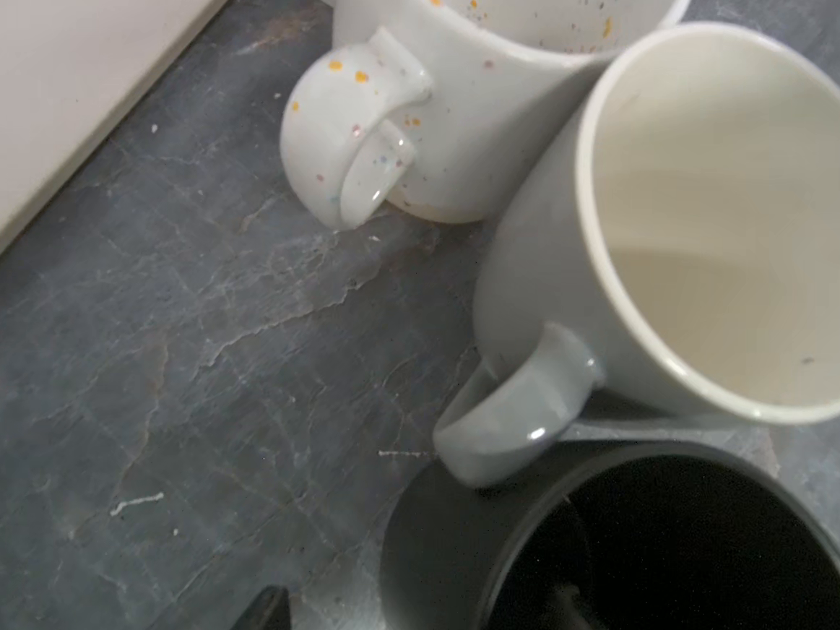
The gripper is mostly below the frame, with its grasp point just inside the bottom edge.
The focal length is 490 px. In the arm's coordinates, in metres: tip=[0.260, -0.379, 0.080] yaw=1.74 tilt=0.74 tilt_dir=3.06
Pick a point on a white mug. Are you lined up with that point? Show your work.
White mug: pixel (694, 150)
Going straight down, the gripper lands at: (413, 612)
Error right in the image ≈ 0.077 m
Error up in the image ≈ 0.102 m
Image right, in the arm's axes = (cos(yaw), sin(yaw)) = (cos(1.74), sin(1.74)) = (-0.168, 0.986)
Image up, in the arm's axes = (-sin(yaw), cos(yaw)) = (-0.986, -0.168)
Move = error right × image right + error up × image up = 0.077 × (-0.168, 0.986) + 0.102 × (-0.986, -0.168) = (-0.114, 0.059) m
New position = tip + move = (0.260, -0.379) + (-0.114, 0.059) = (0.146, -0.320) m
Distance to move = √((-0.114)² + 0.059²) = 0.128 m
Lined up (within 0.02 m)? 0.128 ≥ 0.02, so no
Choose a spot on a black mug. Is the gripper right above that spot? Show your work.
Black mug: pixel (737, 620)
Going straight down, the gripper lands at: (413, 612)
Error right in the image ≈ 0.080 m
Error up in the image ≈ -0.009 m
Image right, in the arm's axes = (cos(yaw), sin(yaw)) = (cos(1.74), sin(1.74)) = (-0.168, 0.986)
Image up, in the arm's axes = (-sin(yaw), cos(yaw)) = (-0.986, -0.168)
Move = error right × image right + error up × image up = 0.080 × (-0.168, 0.986) + (-0.009) × (-0.986, -0.168) = (-0.005, 0.080) m
New position = tip + move = (0.260, -0.379) + (-0.005, 0.080) = (0.255, -0.299) m
Distance to move = √((-0.005)² + 0.080²) = 0.080 m
Lined up (within 0.02 m)? 0.080 ≥ 0.02, so no
